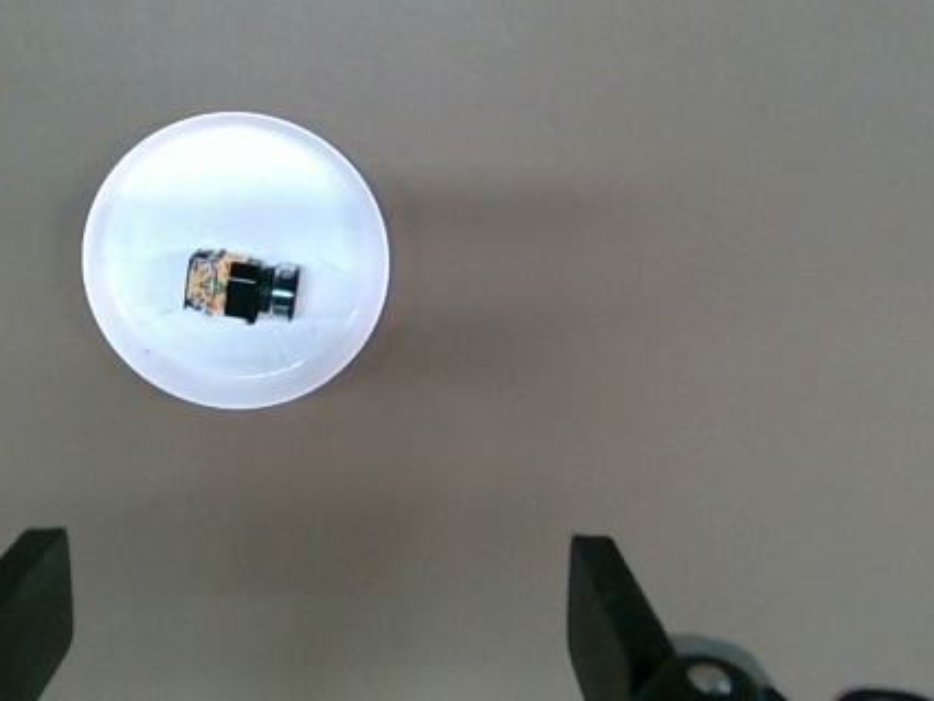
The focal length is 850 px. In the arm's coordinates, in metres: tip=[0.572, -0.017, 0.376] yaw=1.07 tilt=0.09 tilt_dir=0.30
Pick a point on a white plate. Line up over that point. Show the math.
White plate: at (242, 183)
Where the gripper would land: (322, 239)
Gap right in the picture ≈ -0.047 m
Gap up in the picture ≈ 0.036 m
Picture right, in the arm's axes = (cos(yaw), sin(yaw)) = (cos(1.07), sin(1.07)) = (0.480, 0.877)
Picture up, in the arm's axes = (-sin(yaw), cos(yaw)) = (-0.877, 0.480)
Move = gap right * picture right + gap up * picture up = -0.047 * (0.480, 0.877) + 0.036 * (-0.877, 0.480) = (-0.054, -0.024) m
New position = tip + move = (0.572, -0.017) + (-0.054, -0.024) = (0.518, -0.041) m
Distance to move = sqrt((-0.054)^2 + (-0.024)^2) = 0.059 m
Lined up already (within 0.02 m)? 0.059 >= 0.02, so no
